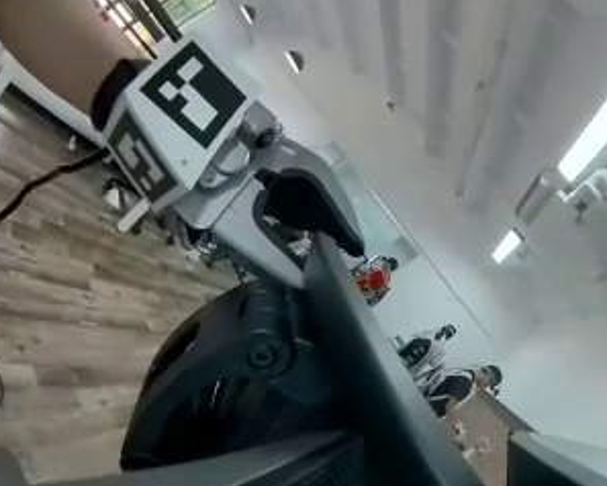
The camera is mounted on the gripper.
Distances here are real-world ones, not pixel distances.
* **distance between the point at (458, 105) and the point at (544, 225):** 2.31m
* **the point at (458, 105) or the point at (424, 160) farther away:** the point at (424, 160)
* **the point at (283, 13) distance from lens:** 6.73m
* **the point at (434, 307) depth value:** 4.89m
